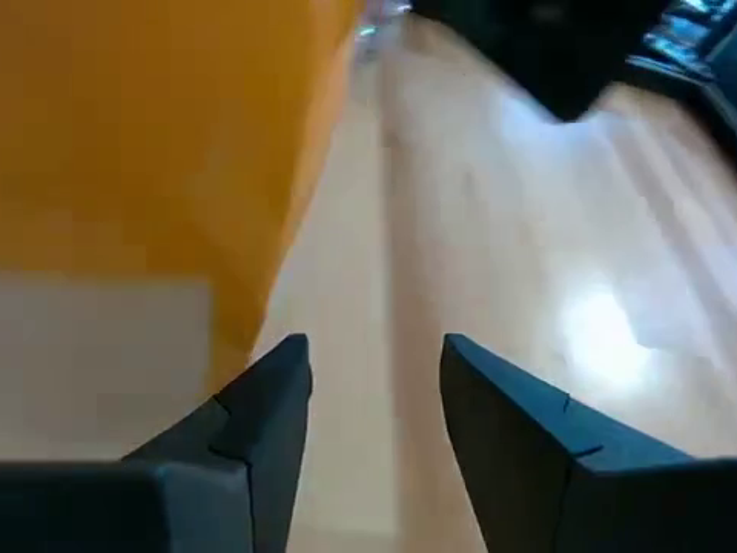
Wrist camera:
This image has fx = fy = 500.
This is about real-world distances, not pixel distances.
- point (x=355, y=478) → point (x=320, y=515) length: 1.8 centimeters
- Euclidean distance point (x=390, y=369) to point (x=347, y=291): 4.1 centimeters
- point (x=390, y=369) z-depth: 20.8 centimeters
- point (x=355, y=478) distance to camera: 17.6 centimeters
- point (x=320, y=515) observed depth: 16.4 centimeters
- nearer of point (x=347, y=291) and point (x=548, y=275): Point (x=347, y=291)
- point (x=618, y=195) depth: 36.0 centimeters
- depth to point (x=699, y=355): 28.2 centimeters
